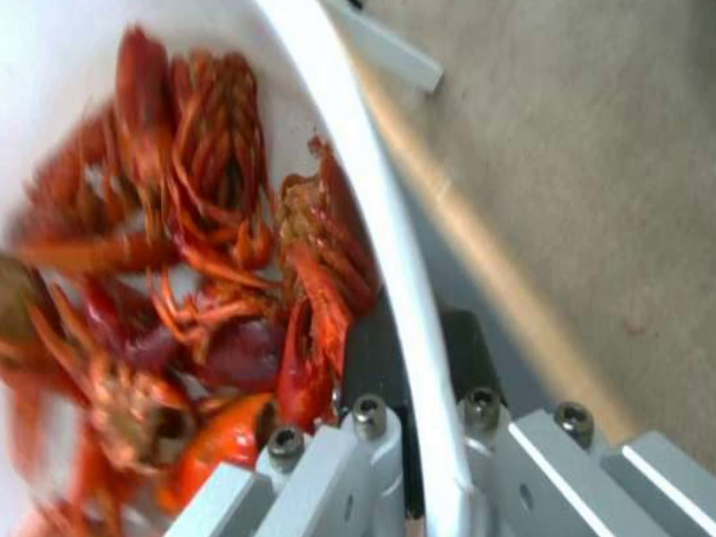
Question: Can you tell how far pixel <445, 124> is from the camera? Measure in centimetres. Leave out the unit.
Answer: 105.5

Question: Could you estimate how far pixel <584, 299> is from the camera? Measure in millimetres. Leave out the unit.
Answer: 885

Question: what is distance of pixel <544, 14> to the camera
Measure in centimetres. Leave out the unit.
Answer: 96.2

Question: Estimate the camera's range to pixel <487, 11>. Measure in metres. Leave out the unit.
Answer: 1.025

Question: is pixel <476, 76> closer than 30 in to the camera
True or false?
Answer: False.

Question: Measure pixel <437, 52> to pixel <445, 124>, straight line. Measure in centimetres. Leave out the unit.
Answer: 14.3

